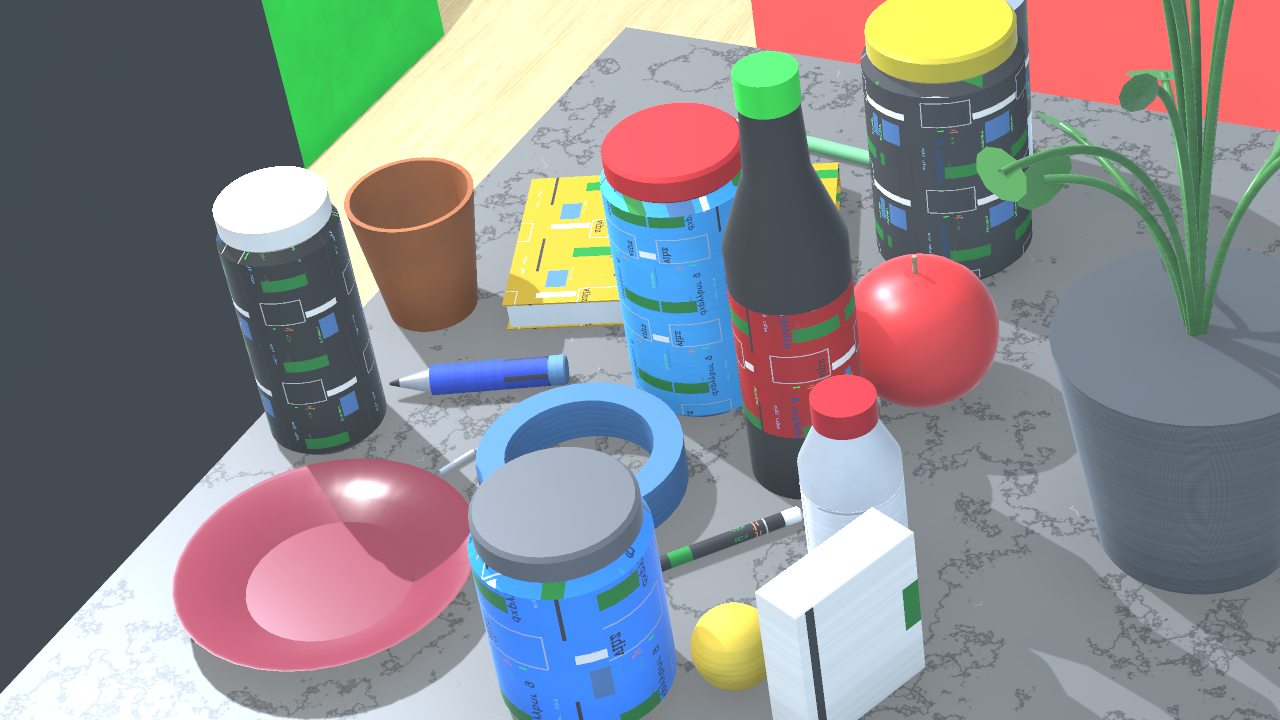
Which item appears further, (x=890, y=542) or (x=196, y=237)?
(x=196, y=237)

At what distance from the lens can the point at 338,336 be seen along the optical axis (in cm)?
125.2

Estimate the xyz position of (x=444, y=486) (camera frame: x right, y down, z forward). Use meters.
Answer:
(-0.098, 0.064, 1.236)

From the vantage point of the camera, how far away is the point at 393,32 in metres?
3.189

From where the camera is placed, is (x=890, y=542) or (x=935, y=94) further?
(x=935, y=94)

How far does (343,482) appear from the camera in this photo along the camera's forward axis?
125.5 centimetres

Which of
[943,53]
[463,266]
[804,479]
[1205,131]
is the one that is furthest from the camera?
[463,266]

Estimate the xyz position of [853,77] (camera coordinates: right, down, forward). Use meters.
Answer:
(0.132, -0.174, 1.520)

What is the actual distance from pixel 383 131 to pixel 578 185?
1.732 meters

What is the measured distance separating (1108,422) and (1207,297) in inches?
2.82

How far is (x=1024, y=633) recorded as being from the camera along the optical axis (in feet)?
3.696

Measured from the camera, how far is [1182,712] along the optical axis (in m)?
1.076

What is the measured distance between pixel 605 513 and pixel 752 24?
2.222 meters

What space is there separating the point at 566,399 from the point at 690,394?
0.064 m

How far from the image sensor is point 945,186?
1295 millimetres

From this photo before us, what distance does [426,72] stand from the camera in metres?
3.233

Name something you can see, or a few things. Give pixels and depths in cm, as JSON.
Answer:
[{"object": "jar", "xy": [675, 250], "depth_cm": 120.7}, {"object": "box", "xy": [843, 623], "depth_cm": 105.9}]

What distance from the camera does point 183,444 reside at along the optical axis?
1.797 metres
